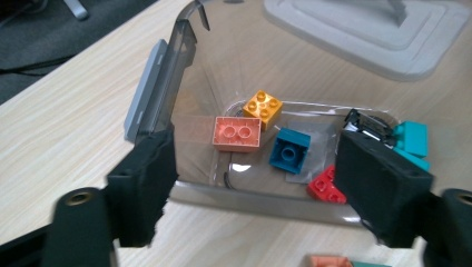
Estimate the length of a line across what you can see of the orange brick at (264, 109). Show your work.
True size ≈ 3.4 cm
Opposite edges: (252, 98), (275, 119)
Size in pixels = √((275 − 252)² + (119 − 98)²) = 31 px
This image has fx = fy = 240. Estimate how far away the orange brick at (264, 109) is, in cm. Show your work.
Depth = focal length × true size ÷ size in pixels = 240 × 3.4 ÷ 31 = 26.3 cm
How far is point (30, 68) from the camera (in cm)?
123.6
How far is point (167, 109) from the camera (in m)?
0.16
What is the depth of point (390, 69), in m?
0.29
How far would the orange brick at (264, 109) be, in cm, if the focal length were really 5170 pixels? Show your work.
Depth = focal length × true size ÷ size in pixels = 5170 × 3.4 ÷ 31 = 567.0 cm
